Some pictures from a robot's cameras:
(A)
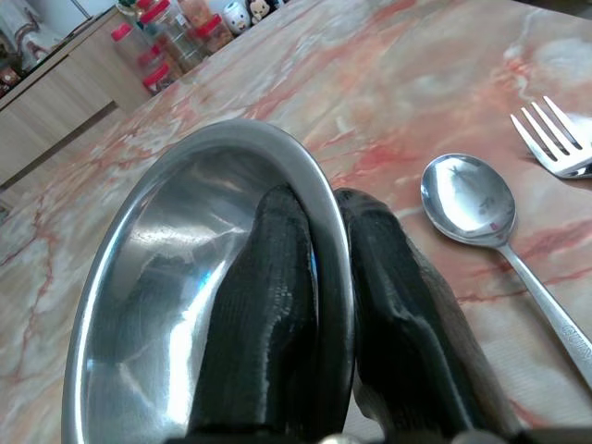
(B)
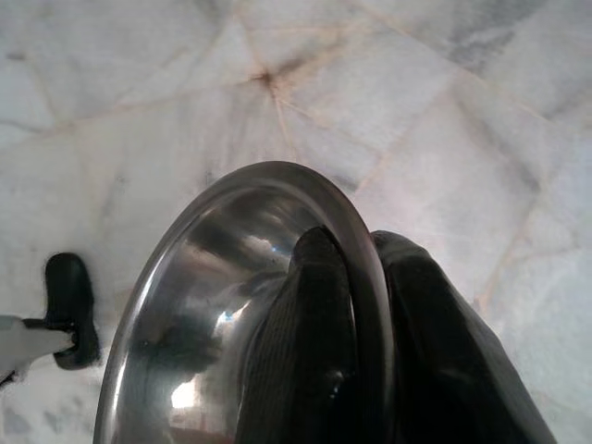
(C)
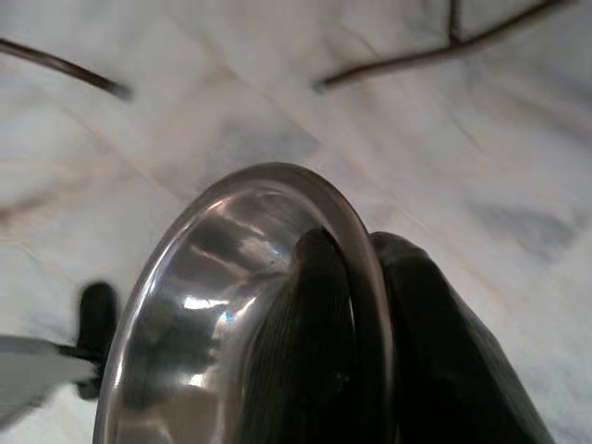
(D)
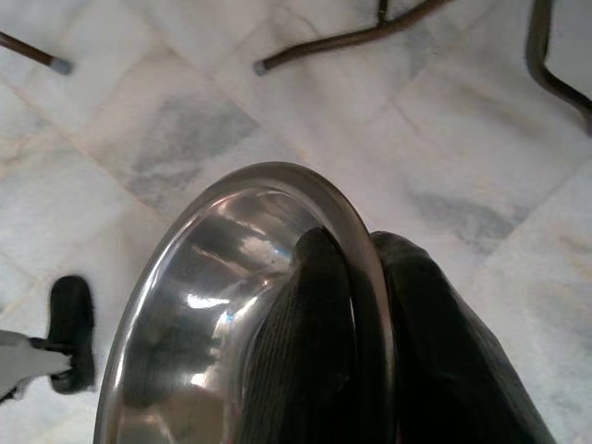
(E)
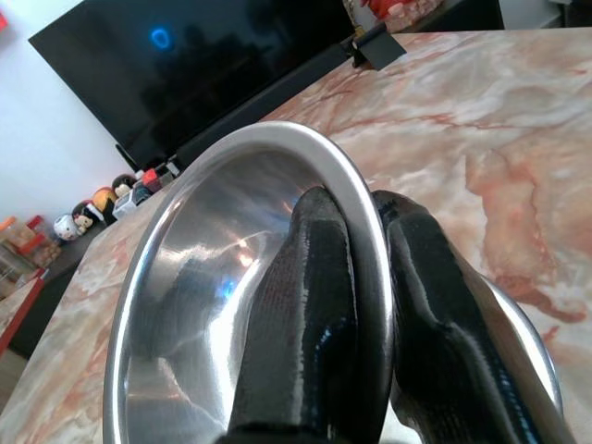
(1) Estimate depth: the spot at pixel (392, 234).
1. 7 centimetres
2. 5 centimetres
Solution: 1
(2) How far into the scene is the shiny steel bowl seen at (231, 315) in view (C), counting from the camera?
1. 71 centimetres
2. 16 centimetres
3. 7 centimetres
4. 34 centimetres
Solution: 2
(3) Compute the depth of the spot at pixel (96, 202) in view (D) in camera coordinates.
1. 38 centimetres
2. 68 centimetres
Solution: 2
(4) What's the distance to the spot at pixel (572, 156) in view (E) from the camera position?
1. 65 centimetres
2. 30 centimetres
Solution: 2
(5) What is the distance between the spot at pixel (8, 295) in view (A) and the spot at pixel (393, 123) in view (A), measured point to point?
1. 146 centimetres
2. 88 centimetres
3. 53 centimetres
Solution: 3
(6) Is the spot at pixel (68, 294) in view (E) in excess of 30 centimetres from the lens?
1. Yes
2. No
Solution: 1
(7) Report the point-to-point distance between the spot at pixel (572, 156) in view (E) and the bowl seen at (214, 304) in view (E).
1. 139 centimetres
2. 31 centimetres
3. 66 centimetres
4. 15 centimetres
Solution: 2
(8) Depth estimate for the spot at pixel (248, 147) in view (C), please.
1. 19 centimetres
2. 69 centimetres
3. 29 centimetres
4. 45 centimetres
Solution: 2
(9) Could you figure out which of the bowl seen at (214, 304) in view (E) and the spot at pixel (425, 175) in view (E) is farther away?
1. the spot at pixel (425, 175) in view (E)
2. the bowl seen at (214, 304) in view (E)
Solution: 1
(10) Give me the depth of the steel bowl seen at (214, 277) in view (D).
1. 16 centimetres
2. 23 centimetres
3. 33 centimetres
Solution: 1
